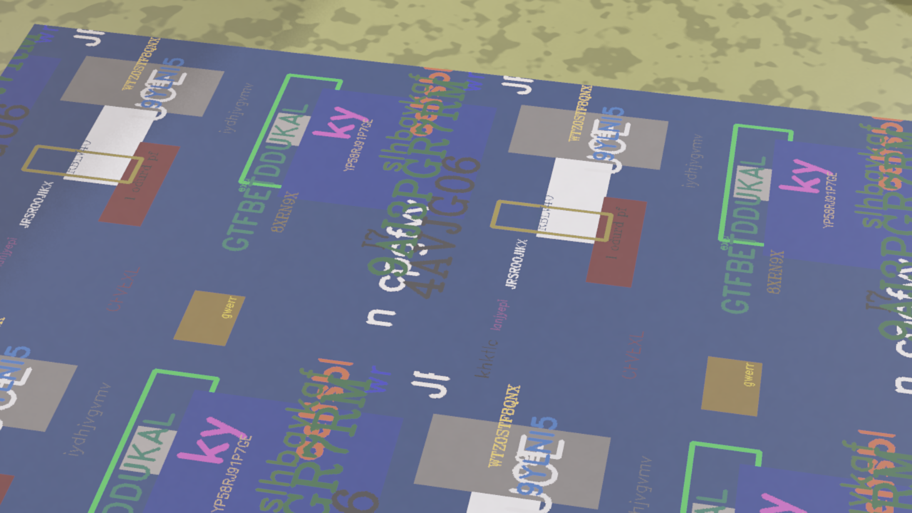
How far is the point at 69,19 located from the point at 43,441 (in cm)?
15.4

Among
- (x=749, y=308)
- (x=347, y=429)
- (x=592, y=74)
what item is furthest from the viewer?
(x=592, y=74)

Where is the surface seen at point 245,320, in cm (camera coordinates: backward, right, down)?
(-34.5, -3.6, 1.1)

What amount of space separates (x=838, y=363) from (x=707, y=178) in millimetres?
55

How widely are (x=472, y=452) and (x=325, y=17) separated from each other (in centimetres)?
16.0

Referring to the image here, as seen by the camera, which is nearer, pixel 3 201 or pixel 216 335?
pixel 216 335

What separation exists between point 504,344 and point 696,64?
121mm

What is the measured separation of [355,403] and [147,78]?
106mm

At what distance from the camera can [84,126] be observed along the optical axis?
389 mm

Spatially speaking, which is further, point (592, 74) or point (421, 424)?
point (592, 74)

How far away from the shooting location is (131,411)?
1.072 ft

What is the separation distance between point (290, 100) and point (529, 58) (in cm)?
6.6

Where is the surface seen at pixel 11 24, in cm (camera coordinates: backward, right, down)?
(-44.8, -10.0, -5.2)

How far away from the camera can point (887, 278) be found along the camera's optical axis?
1.164 ft

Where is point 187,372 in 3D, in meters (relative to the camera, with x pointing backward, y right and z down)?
(-0.334, -0.045, 0.020)

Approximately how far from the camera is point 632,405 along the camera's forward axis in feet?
1.079

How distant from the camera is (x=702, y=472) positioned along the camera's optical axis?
0.317 metres

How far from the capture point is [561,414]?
0.327m

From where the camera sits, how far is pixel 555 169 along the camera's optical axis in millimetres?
379

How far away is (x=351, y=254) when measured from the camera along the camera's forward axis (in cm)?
35.9

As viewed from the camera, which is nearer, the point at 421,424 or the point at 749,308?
the point at 421,424

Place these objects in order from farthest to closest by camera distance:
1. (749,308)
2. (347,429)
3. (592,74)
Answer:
(592,74), (749,308), (347,429)

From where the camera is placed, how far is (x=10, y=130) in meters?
0.388
